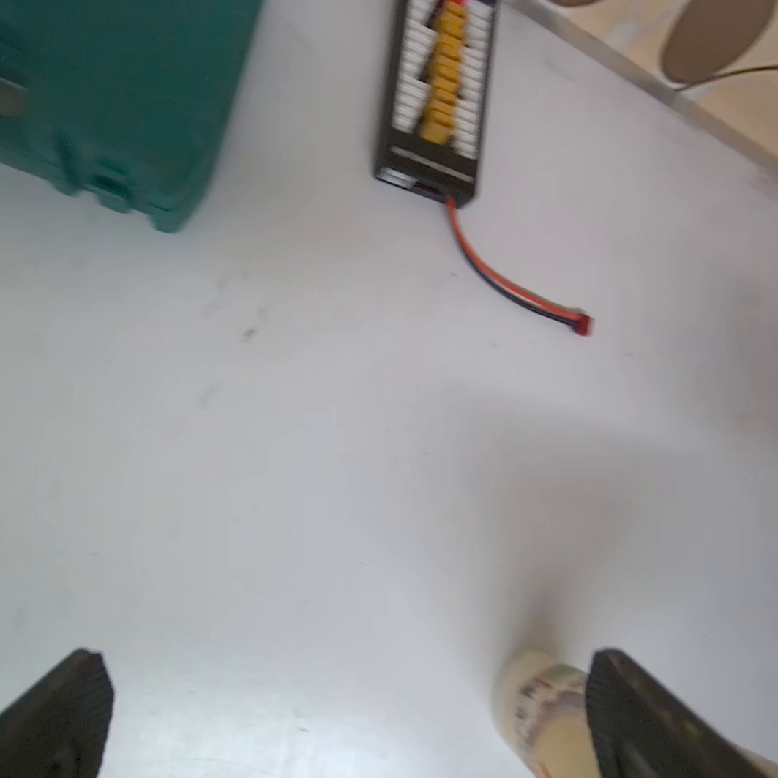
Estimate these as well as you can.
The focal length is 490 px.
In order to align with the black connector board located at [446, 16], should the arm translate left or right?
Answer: right
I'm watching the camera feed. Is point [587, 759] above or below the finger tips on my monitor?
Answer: below
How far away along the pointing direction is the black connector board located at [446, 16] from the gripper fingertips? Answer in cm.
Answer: 30.5
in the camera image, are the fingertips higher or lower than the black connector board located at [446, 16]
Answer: lower
